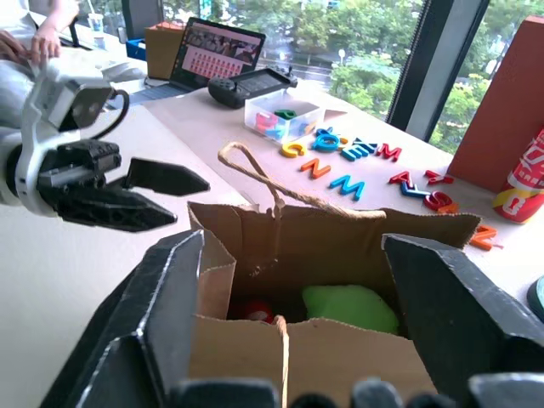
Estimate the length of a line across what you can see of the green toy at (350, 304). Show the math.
Actual size ≈ 8.2 cm
Edges: (302, 295), (395, 313)
Apparent size = √((395 − 302)² + (313 − 295)²) = 95 px
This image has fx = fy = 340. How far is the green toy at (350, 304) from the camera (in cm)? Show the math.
Distance = focal length × actual size / apparent size = 340 × 8.2 / 95 = 29.3 cm
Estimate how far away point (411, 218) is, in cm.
25.1
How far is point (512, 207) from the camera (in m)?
0.493
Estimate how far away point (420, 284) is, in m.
0.086
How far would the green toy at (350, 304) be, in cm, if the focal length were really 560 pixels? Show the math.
Distance = focal length × actual size / apparent size = 560 × 8.2 / 95 = 48.3 cm
